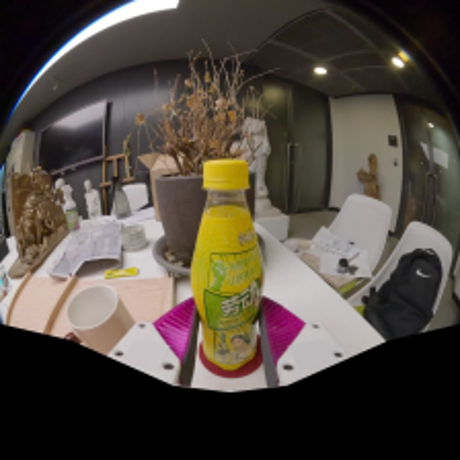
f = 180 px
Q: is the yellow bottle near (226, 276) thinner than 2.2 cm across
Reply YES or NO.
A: NO
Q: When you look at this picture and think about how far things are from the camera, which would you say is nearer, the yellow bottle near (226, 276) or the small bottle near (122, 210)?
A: The yellow bottle
